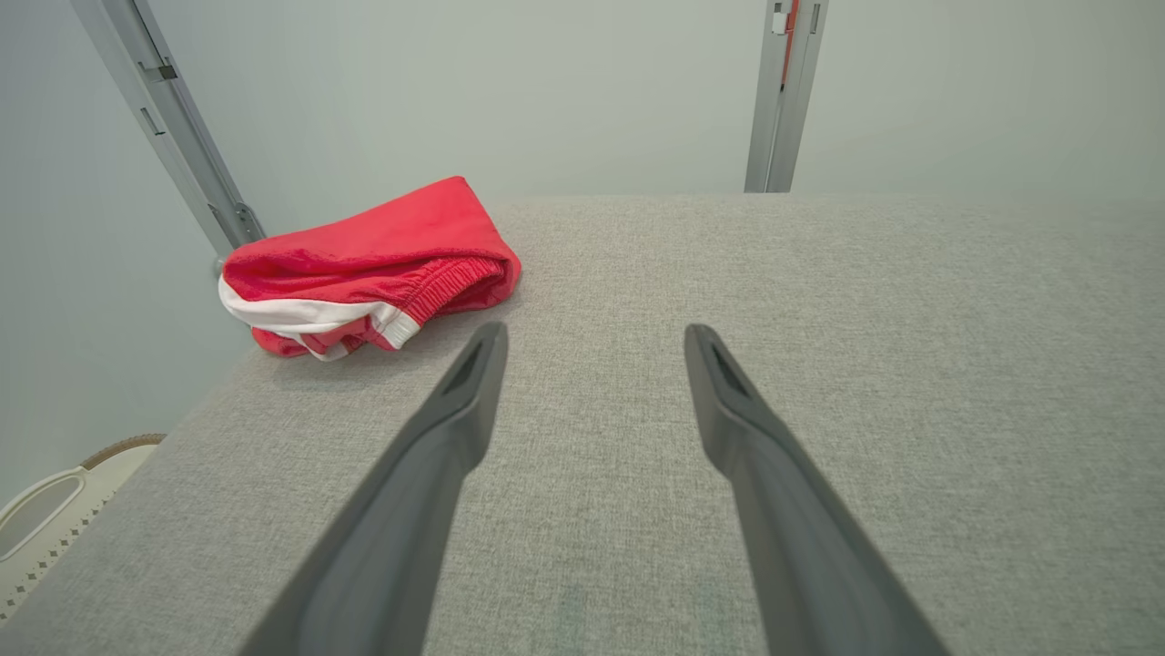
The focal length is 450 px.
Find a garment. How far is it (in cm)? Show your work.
Location: (338, 285)
Opposite edges: (245, 322), (500, 238)
Size in pixels = √((500 − 245)² + (322 − 238)²) = 268 px
Actual size ≈ 14.2 cm
Depth = focal length × actual size / size in pixels = 450 × 14.2 / 268 = 23.8 cm
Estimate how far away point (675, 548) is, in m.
0.165
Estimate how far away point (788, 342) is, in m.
0.238
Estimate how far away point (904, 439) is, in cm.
18.8
